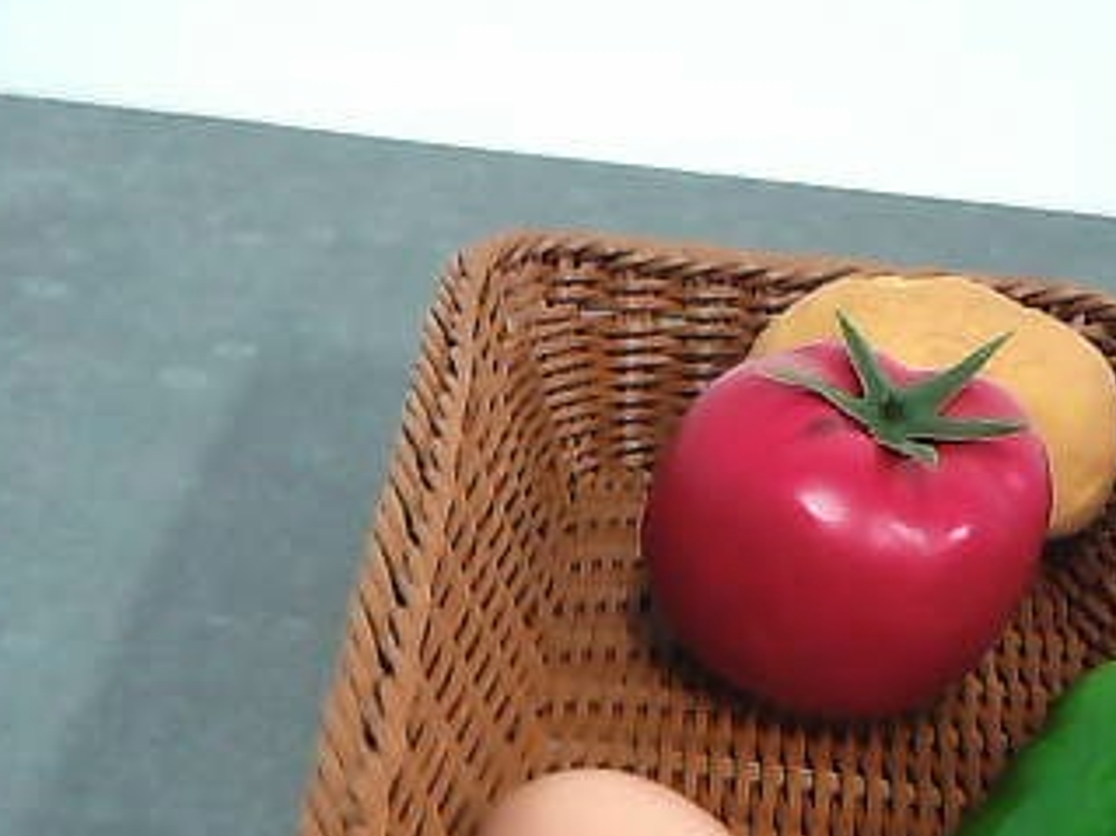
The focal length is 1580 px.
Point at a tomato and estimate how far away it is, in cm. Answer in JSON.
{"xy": [844, 515], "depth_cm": 30.1}
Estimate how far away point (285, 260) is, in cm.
56.7
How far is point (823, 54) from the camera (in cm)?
66.6
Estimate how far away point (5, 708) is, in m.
0.335
